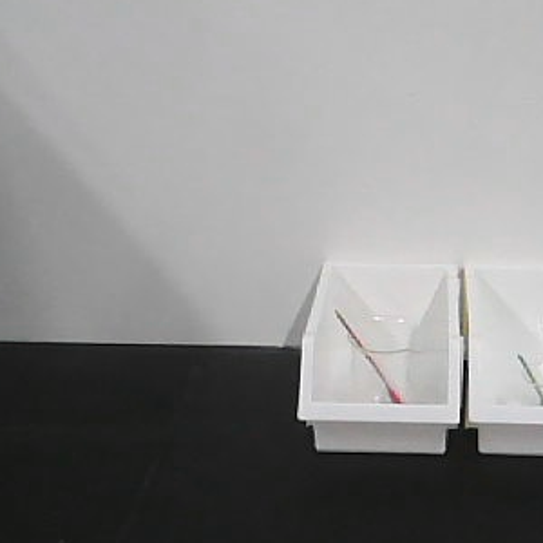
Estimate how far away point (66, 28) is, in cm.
93.6
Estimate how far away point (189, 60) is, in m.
0.94
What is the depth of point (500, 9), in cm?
91.2
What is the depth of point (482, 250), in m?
1.02
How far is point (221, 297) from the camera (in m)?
1.05
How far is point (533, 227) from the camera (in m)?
1.00
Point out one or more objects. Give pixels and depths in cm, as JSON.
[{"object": "glass beaker in left bin", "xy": [382, 342], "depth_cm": 104.6}, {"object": "small beaker in middle bin", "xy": [540, 379], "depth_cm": 98.7}]
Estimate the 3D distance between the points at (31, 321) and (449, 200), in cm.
52.9
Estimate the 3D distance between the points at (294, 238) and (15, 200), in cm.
32.2
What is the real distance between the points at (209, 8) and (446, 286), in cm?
39.2
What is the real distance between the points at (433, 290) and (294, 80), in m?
0.28
